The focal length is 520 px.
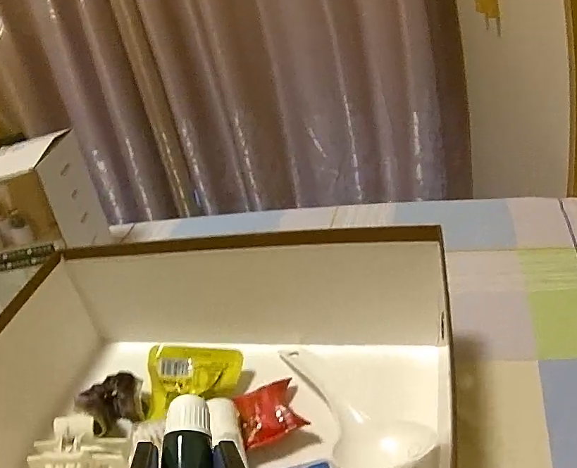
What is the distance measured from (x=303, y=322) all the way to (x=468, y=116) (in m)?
1.089

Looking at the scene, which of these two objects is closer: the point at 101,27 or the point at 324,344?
the point at 324,344

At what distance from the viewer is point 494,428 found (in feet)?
1.136

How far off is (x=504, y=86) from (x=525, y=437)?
0.745 metres

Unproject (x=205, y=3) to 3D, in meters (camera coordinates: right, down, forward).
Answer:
(-0.190, -0.616, 1.291)

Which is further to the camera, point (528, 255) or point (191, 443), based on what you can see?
point (528, 255)

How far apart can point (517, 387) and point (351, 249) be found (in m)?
0.171

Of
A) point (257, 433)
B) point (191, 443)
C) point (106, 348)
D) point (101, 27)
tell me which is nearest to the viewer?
point (191, 443)

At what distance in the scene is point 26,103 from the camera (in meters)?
1.474

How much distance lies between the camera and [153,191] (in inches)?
61.60

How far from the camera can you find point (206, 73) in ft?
4.647

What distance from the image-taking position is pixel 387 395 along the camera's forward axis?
0.389 meters

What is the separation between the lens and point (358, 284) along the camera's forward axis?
0.407 meters

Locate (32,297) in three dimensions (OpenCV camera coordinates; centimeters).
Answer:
(-21.7, 5.0, 40.8)

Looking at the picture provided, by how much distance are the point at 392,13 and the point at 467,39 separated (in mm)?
212

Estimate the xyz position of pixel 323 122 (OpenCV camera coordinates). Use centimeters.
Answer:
(10.2, -31.0, 144.9)

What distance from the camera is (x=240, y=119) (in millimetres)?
1458

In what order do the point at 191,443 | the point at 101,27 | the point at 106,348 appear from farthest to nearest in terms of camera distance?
the point at 101,27
the point at 106,348
the point at 191,443

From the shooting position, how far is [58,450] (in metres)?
0.333

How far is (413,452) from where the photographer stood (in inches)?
12.37

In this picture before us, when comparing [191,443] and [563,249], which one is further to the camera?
[563,249]

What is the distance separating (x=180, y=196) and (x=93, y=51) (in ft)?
1.665

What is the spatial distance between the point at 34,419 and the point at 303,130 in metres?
1.205
